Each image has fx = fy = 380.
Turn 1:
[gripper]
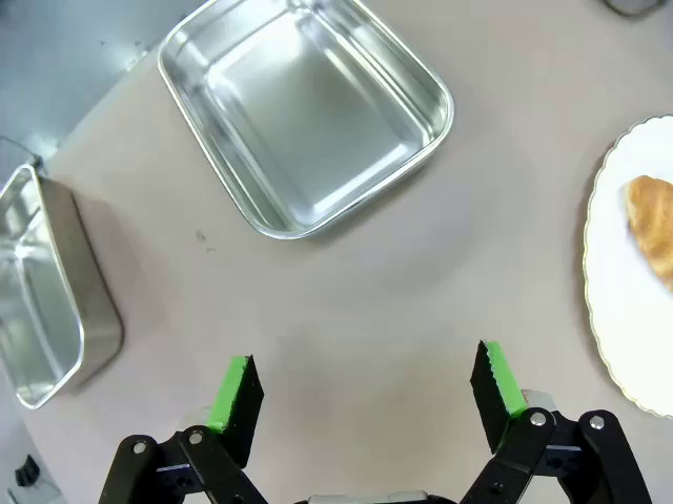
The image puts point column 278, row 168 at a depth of 10 inches.
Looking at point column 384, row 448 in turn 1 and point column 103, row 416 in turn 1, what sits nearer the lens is point column 384, row 448 in turn 1.
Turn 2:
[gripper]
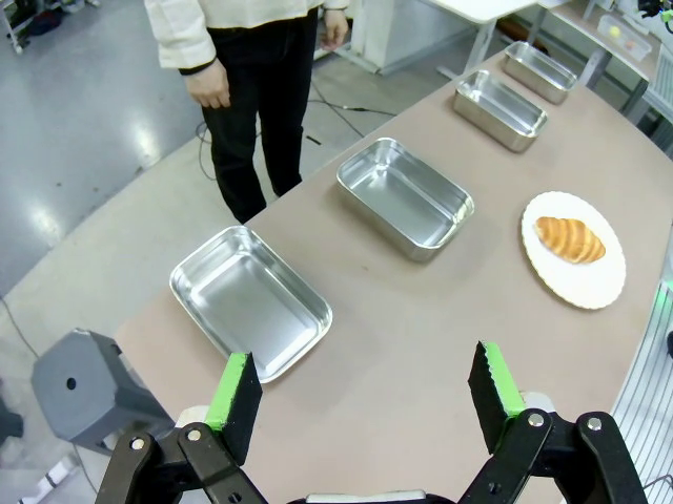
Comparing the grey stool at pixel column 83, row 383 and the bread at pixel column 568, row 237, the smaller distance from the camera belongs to the bread.
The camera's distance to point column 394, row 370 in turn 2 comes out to 18 inches.
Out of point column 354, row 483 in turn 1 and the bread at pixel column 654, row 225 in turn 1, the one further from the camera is point column 354, row 483 in turn 1.
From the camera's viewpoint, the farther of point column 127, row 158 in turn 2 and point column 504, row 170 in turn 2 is point column 127, row 158 in turn 2.
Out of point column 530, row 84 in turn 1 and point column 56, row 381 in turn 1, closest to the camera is point column 530, row 84 in turn 1.
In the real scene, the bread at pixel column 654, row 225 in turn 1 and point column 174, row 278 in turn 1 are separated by 13 inches, point to point.
